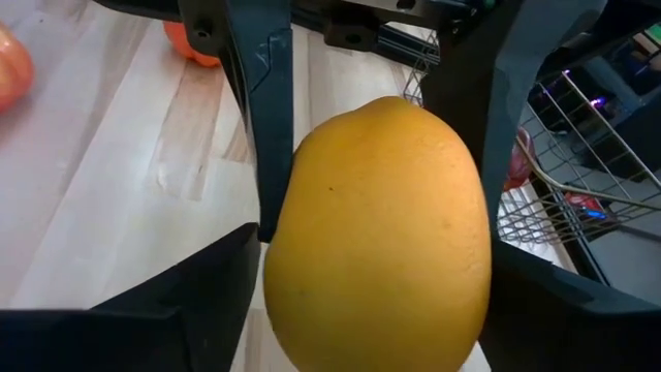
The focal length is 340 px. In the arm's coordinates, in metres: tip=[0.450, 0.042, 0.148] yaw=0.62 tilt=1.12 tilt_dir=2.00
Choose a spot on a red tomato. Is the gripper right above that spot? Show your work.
Red tomato: at (17, 67)
Going straight down, the gripper lands at: (255, 361)
Offset right in the picture ≈ -0.197 m
Offset up in the picture ≈ 0.148 m
Picture right, in the arm's axes = (cos(yaw), sin(yaw)) = (cos(0.62), sin(0.62)) = (0.814, 0.581)
Picture up, in the arm's axes = (-sin(yaw), cos(yaw)) = (-0.581, 0.814)
Move = offset right * picture right + offset up * picture up = -0.197 * (0.814, 0.581) + 0.148 * (-0.581, 0.814) = (-0.246, 0.006) m
Target = tip + move = (0.450, 0.042) + (-0.246, 0.006) = (0.204, 0.048) m
Length of the move = sqrt((-0.246)^2 + 0.006^2) = 0.246 m
Lined up (within 0.02 m)? 0.246 >= 0.02, so no
